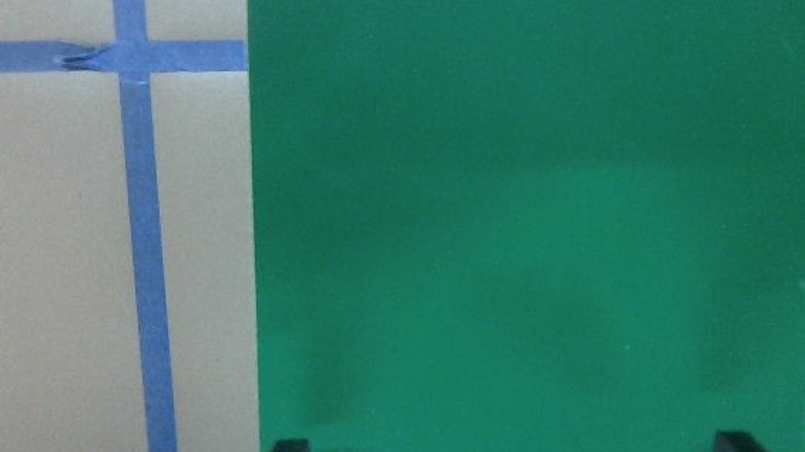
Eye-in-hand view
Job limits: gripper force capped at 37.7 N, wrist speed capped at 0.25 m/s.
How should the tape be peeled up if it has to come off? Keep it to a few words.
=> slowly, from a loose end
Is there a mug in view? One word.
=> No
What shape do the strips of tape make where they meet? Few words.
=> a cross
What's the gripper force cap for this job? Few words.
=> 37.7 N
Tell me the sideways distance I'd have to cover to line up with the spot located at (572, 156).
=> 0.5 inches to the right
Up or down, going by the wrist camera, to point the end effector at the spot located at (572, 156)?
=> Up
